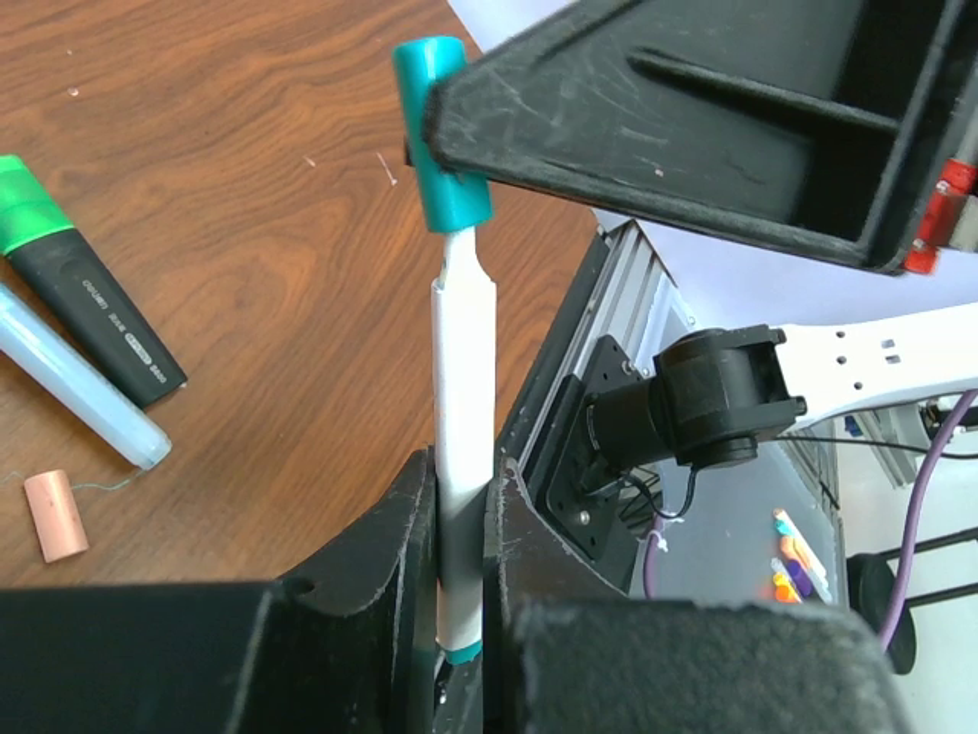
direct distance the pink cap at pixel [63, 539]–the light-blue cap at pixel [456, 202] (m) = 0.199
lens-to-pink cap at pixel [63, 539] distance (m) = 0.204
the pink cap at pixel [63, 539] actual length (m) = 0.030
range to the light-blue cap at pixel [456, 202] (m) = 0.098
